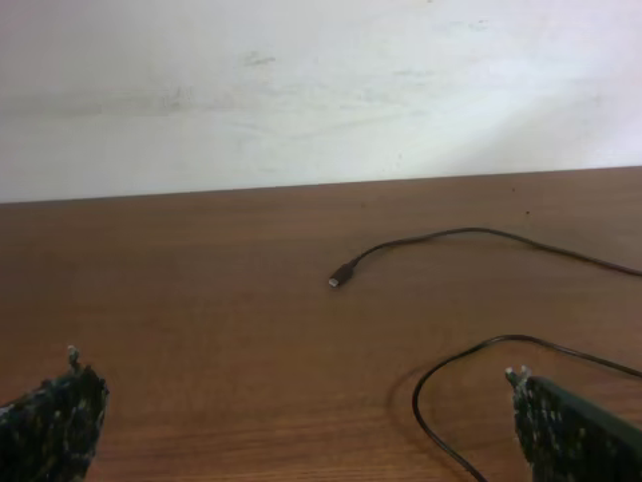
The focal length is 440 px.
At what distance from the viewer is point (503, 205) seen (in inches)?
21.33

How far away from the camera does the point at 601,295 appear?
15.06 inches

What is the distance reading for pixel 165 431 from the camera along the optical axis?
0.927ft

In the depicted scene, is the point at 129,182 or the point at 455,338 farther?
the point at 129,182

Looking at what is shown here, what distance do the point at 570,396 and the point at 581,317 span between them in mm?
325

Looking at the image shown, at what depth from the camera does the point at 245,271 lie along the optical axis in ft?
1.46

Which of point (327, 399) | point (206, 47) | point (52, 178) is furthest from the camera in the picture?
point (52, 178)

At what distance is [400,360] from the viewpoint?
0.33 metres

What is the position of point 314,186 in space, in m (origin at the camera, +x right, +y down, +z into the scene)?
(-0.009, -0.077, 0.622)

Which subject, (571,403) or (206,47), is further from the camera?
(206,47)

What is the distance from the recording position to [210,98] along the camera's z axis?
56.8cm

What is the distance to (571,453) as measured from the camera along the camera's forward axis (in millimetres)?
79

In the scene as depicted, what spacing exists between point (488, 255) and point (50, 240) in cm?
50.8

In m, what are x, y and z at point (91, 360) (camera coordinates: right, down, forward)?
(-0.182, 0.095, 0.342)

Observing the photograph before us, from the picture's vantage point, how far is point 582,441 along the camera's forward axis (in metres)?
0.08

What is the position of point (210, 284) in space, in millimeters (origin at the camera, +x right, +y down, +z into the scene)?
(-108, 43, 426)

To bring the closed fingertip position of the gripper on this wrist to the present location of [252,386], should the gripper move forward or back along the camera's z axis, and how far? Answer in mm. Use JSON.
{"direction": "forward", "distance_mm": 217}

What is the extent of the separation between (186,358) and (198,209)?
0.904 ft

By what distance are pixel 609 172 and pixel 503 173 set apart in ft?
0.48

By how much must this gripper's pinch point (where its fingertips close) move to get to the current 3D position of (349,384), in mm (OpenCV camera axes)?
(22, 69, 215)

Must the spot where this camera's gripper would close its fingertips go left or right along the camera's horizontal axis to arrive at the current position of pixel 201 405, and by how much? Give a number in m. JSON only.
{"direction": "left", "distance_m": 0.082}

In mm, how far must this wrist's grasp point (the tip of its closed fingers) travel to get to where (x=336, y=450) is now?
196

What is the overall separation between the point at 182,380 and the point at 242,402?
53 mm

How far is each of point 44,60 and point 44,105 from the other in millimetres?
56

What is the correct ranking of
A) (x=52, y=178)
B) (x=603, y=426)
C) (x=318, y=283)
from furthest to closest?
(x=52, y=178)
(x=318, y=283)
(x=603, y=426)

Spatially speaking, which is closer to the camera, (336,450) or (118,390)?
(336,450)

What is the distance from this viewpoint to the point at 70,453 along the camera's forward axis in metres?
0.08
